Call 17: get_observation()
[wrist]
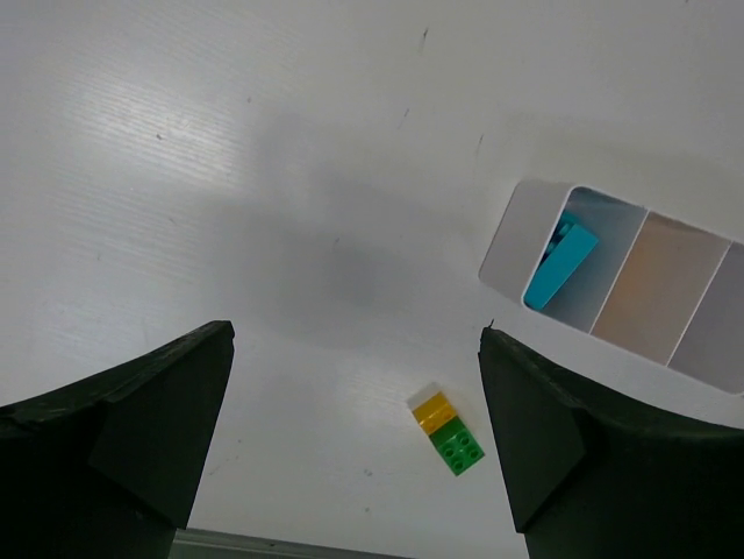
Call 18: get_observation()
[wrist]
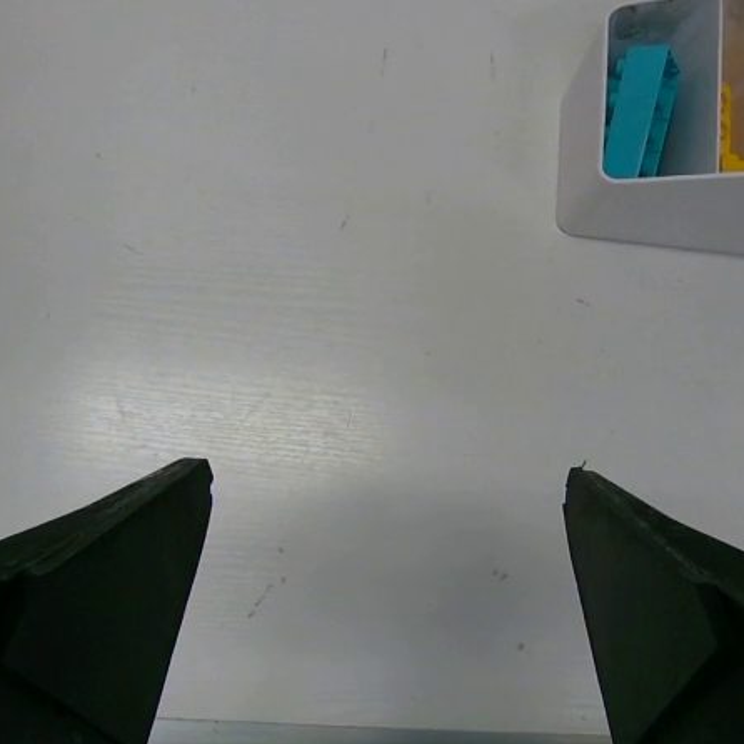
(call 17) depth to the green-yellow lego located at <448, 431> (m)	0.381
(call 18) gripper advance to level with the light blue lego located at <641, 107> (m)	0.224
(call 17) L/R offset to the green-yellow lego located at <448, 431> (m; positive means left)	-0.069
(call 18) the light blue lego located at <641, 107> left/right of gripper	right
